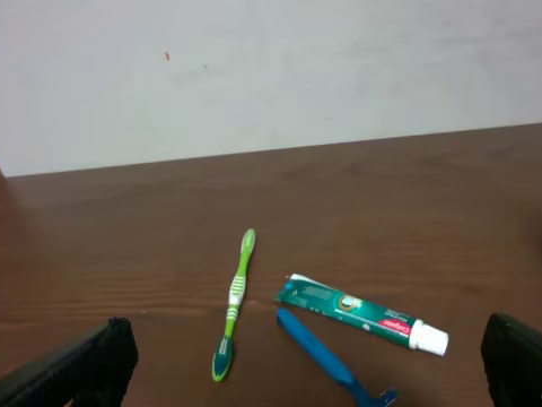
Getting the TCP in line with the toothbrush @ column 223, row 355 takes 5.7 cm to the left and 15.1 cm down.
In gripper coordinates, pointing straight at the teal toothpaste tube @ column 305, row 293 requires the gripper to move down.
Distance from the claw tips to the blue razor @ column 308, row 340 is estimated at 18.9 cm.
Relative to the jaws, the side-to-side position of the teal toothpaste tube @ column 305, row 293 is 0.5 cm to the right.
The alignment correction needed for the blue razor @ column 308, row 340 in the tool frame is 0.7 cm to the right and 13.8 cm down.
